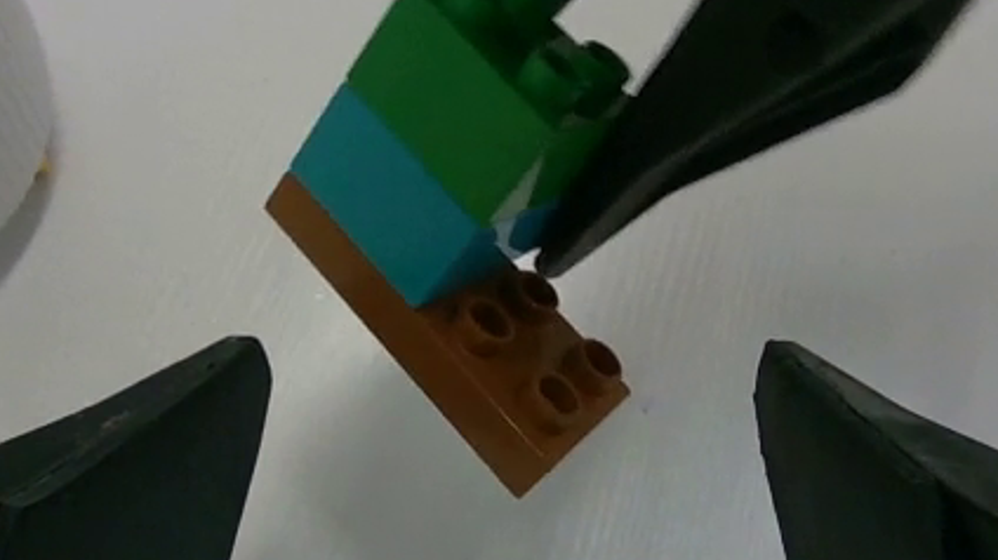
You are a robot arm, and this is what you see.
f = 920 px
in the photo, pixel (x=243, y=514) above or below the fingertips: Below.
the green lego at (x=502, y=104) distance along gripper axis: 0.7in.
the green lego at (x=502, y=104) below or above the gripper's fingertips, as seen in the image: Above.
